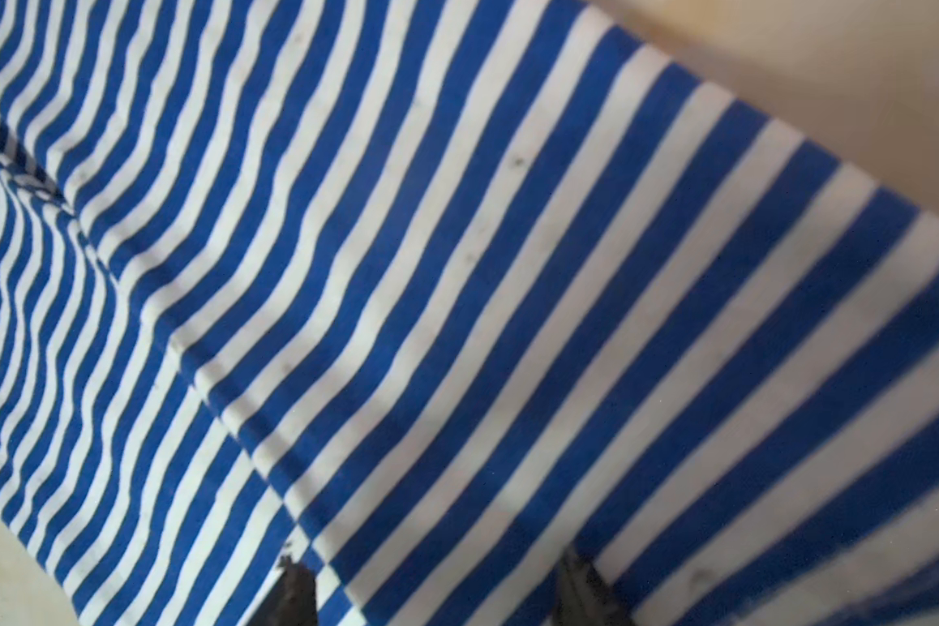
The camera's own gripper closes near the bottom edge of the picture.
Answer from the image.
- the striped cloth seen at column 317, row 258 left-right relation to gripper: left
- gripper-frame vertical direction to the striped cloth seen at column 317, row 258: up
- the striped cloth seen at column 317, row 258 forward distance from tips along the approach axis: 1.3 inches
